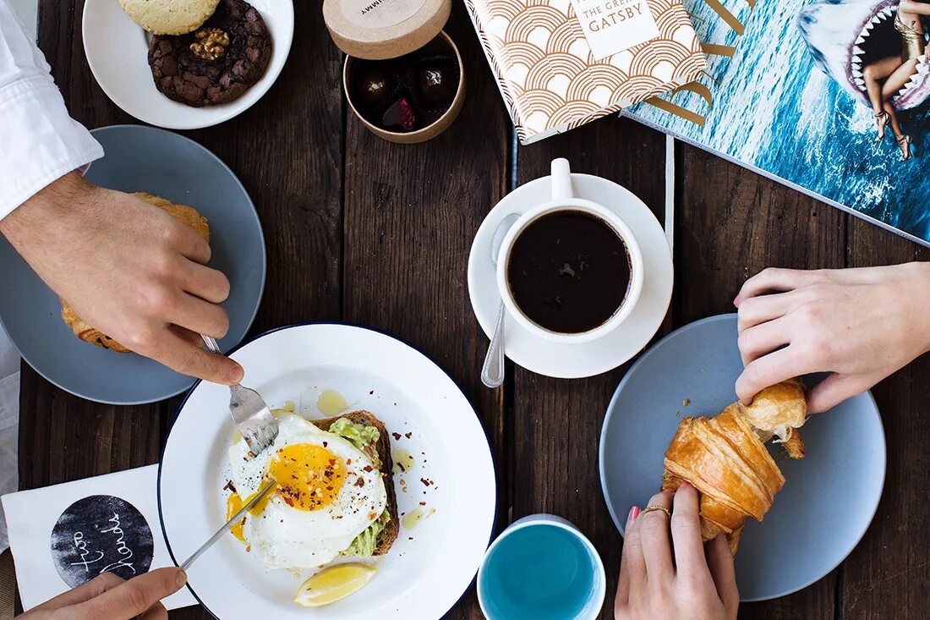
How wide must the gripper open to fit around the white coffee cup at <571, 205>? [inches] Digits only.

4.0

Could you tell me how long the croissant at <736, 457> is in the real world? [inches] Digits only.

5.2

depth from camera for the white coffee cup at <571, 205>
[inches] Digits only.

31.3

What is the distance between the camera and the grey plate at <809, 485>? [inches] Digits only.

33.3

